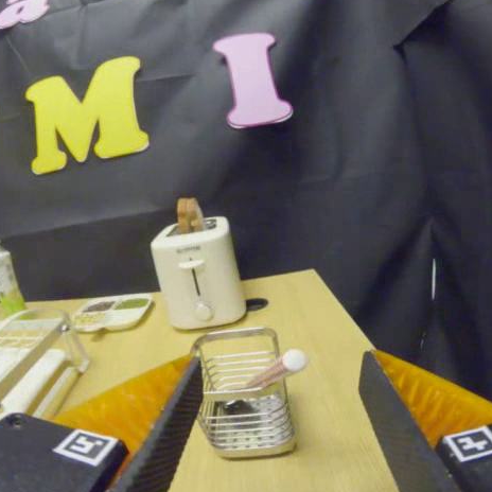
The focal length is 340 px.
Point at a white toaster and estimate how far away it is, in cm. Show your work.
Location: (192, 257)
Opposite edges: (159, 283), (236, 265)
Span in the image = √((236 − 159)² + (283 − 265)²) = 79 px
Real span ≈ 11.3 cm
Depth = focal length × real span / span in the image = 340 × 11.3 / 79 = 48.6 cm
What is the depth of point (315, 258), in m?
0.830
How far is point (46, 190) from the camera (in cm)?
72.0
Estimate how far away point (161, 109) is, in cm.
75.0
